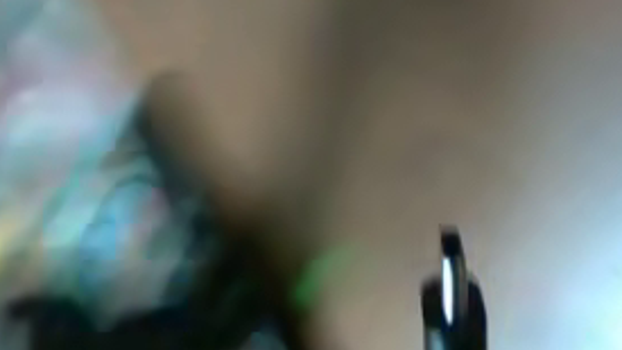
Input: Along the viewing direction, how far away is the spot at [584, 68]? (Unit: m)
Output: approximately 0.302 m
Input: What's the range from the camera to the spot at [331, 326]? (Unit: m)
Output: approximately 0.484 m
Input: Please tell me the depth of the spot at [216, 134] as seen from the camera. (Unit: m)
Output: approximately 0.578 m
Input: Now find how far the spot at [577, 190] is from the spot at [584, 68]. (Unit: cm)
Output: approximately 5.4 cm
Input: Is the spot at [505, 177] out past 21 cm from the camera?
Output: yes
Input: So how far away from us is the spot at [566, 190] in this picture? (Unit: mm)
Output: approximately 318 mm
